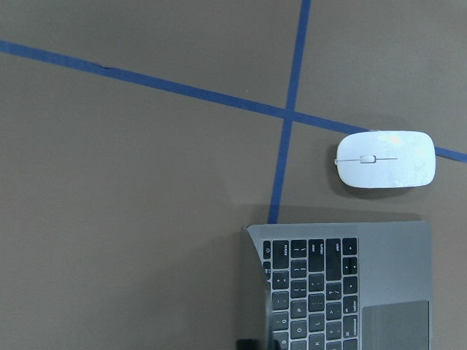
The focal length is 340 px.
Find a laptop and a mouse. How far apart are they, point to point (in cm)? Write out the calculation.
Laptop: at (325, 286), depth ≈ 30.8 cm
Mouse: at (373, 160), depth ≈ 33.7 cm
Gap in the image plane ≈ 12.9 cm
Depth gap = 33.7 - 30.8 = 2.9 cm
Distance = √(gap in the image plane² + depth gap²) = √(12.9² + 2.9²) = 13.2 cm
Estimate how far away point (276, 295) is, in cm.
29.4
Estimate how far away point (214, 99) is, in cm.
32.7
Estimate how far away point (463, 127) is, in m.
0.39
